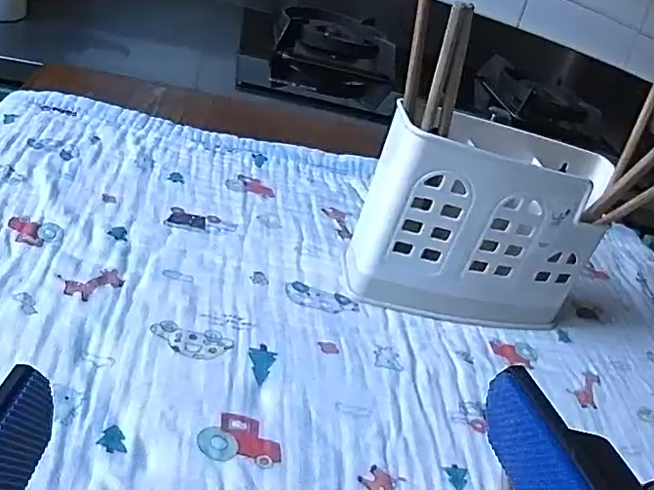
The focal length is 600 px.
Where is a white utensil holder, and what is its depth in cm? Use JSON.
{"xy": [471, 233], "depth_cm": 41.7}
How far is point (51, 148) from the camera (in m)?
0.532
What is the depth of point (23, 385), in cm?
9.8
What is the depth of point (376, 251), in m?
0.435
